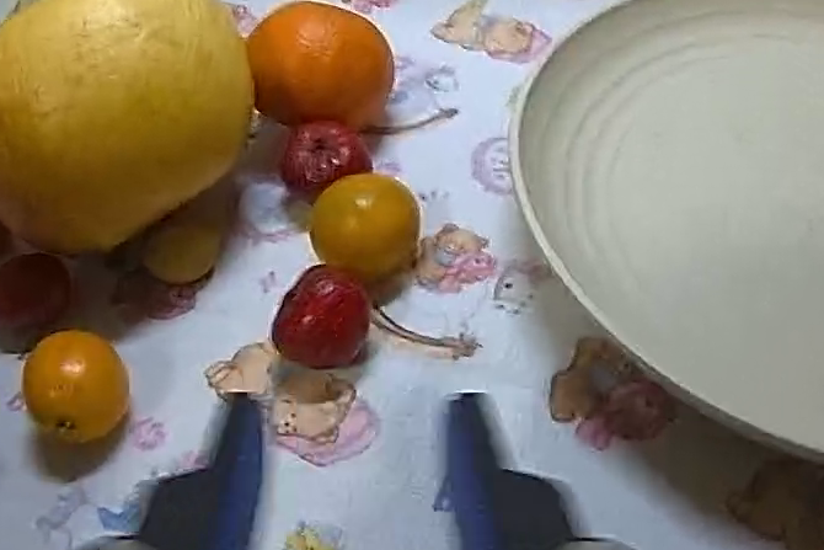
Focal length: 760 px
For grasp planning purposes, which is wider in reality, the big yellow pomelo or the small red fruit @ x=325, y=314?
the big yellow pomelo
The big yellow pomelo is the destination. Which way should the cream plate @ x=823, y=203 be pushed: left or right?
left
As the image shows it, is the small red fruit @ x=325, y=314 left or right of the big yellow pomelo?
right
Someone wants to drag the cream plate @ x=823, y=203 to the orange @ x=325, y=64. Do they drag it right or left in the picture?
left
